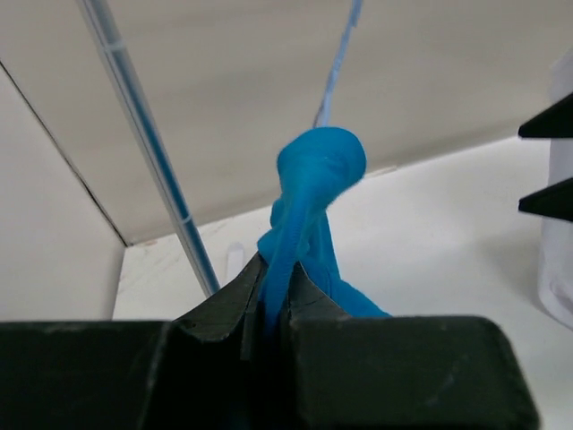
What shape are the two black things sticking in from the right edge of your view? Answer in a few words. Pointed, roughly triangular
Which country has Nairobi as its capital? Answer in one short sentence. Nairobi is the capital of Kenya.
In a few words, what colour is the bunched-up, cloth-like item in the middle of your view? Bright blue
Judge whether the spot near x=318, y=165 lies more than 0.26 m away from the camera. no
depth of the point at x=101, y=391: I'd say 0.030 m.
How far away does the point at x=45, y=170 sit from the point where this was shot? Roughly 0.571 m from the viewpoint.
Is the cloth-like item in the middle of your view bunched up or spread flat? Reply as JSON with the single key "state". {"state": "bunched up"}
